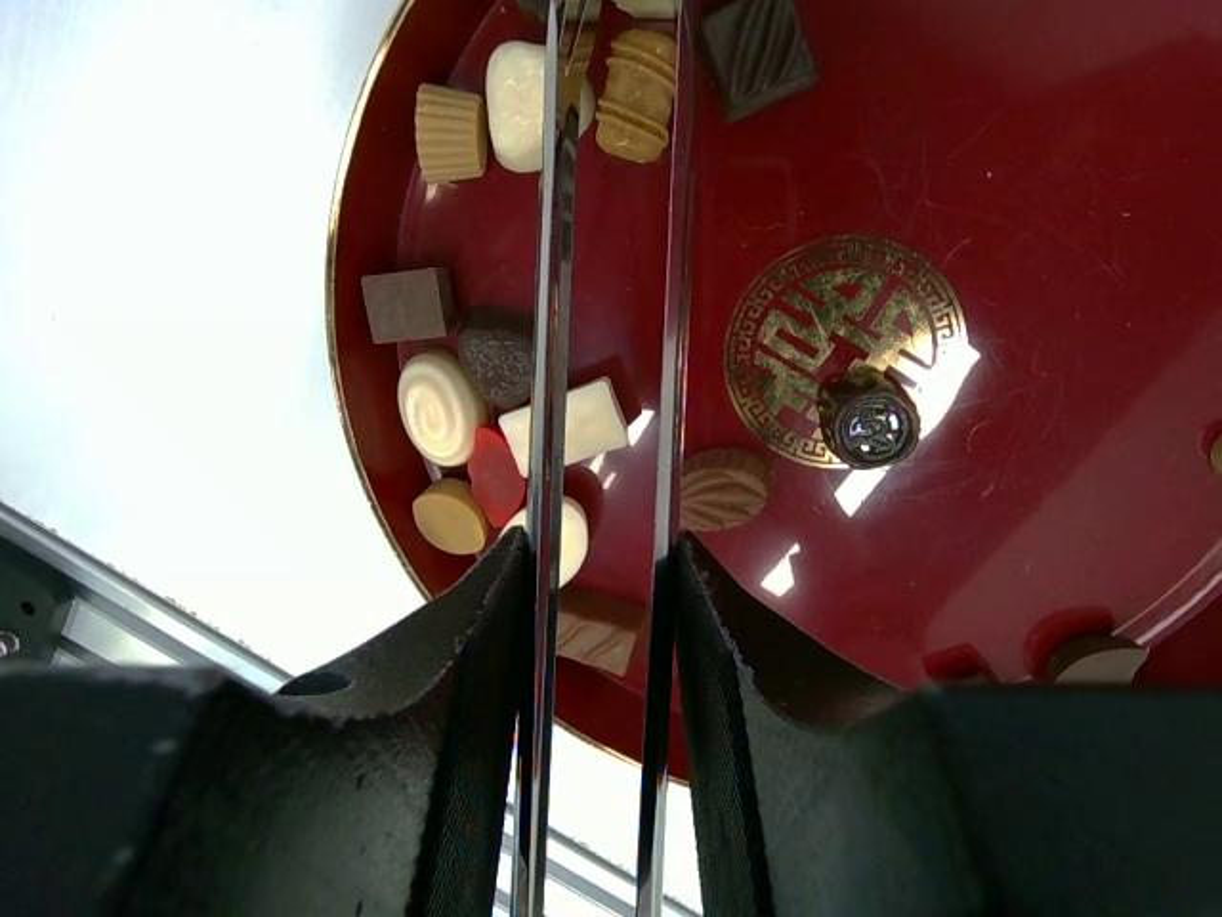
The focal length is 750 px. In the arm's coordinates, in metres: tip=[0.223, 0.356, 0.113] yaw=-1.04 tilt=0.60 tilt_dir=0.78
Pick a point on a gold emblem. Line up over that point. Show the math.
Gold emblem: at (846, 300)
Spot straight below the gripper: (653, 431)
Gap right in the image ≈ 0.055 m
Gap up in the image ≈ 0.043 m
Image right, in the arm's axes = (cos(yaw), sin(yaw)) = (cos(-1.04), sin(-1.04)) = (0.506, -0.862)
Image up, in the arm's axes = (-sin(yaw), cos(yaw)) = (0.862, 0.506)
Move = gap right × image right + gap up × image up = 0.055 × (0.506, -0.862) + 0.043 × (0.862, 0.506) = (0.065, -0.026) m
Goal = tip + move = (0.223, 0.356) + (0.065, -0.026) = (0.288, 0.330) m
Length of the move = √(0.065² + (-0.026)²) = 0.070 m
Lined up before moving (within 0.02 m)? 0.070 ≥ 0.02, so no
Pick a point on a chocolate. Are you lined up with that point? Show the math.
Chocolate: at (753, 42)
Spot straight below the gripper: (653, 431)
Gap right in the image ≈ 0.024 m
Gap up in the image ≈ 0.106 m
Image right, in the arm's axes = (cos(yaw), sin(yaw)) = (cos(-1.04), sin(-1.04)) = (0.506, -0.862)
Image up, in the arm's axes = (-sin(yaw), cos(yaw)) = (0.862, 0.506)
Move = gap right × image right + gap up × image up = 0.024 × (0.506, -0.862) + 0.106 × (0.862, 0.506) = (0.104, 0.033) m
Goal = tip + move = (0.223, 0.356) + (0.104, 0.033) = (0.327, 0.389) m
Length of the move = √(0.104² + 0.033²) = 0.109 m
Lined up (within 0.02 m)? 0.109 ≥ 0.02, so no
